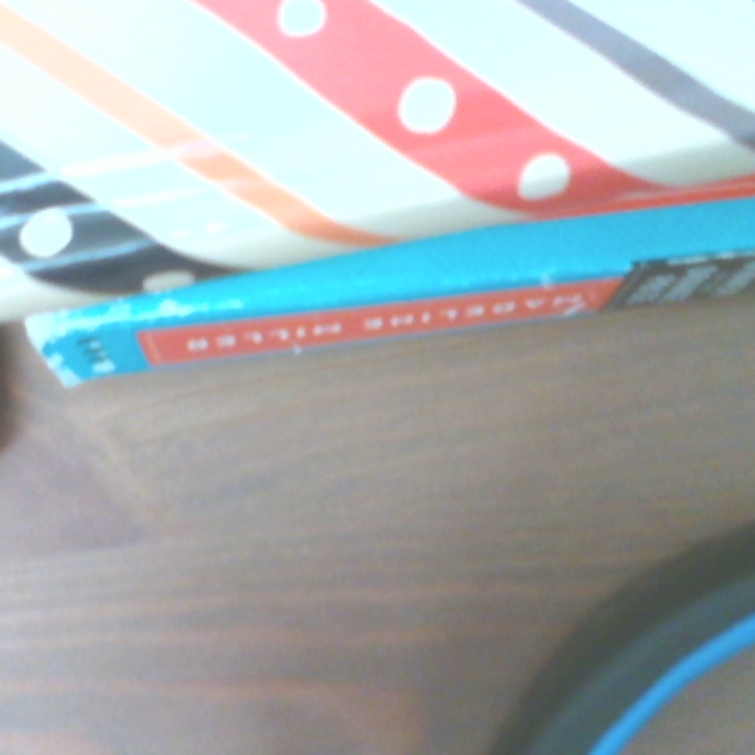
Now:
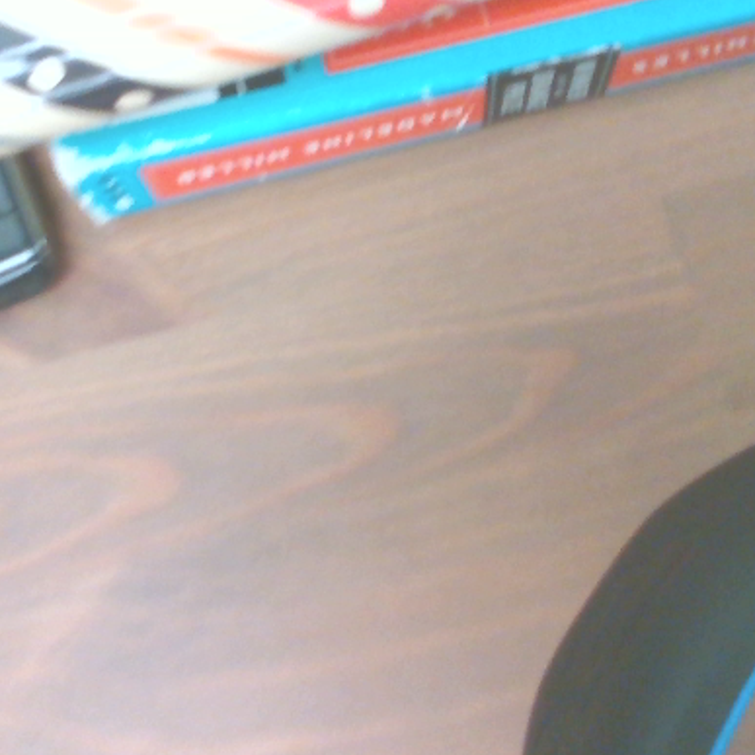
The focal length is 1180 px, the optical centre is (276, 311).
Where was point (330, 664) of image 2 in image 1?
out of view
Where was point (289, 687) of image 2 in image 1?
out of view
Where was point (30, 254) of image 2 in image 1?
out of view
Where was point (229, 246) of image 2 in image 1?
[226, 418]
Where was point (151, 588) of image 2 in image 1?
out of view
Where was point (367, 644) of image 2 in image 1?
out of view
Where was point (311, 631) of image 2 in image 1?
out of view
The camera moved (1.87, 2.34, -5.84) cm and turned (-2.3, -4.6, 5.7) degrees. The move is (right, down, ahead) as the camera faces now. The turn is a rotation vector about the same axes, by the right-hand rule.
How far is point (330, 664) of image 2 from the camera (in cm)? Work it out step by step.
Same point in image 1: out of view, so can't triangulate
Depth by eye: about 24.6 cm
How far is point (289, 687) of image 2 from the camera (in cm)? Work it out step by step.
Same point in image 1: out of view, so can't triangulate
Depth by eye: about 24.7 cm
